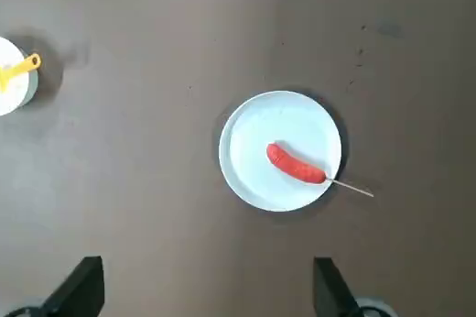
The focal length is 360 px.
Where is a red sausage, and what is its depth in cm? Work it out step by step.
Position in the image: (295, 167)
Endpoints: (266, 150), (322, 182)
Span in the image = √((322 − 266)² + (182 − 150)²) = 64 px
Real span ≈ 9.4 cm
Depth = focal length × real span / span in the image = 360 × 9.4 / 64 = 52.9 cm
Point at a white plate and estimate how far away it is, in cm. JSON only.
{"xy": [285, 116], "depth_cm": 54.0}
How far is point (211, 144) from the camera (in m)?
0.554
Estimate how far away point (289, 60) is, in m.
0.535
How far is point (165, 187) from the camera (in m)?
0.565
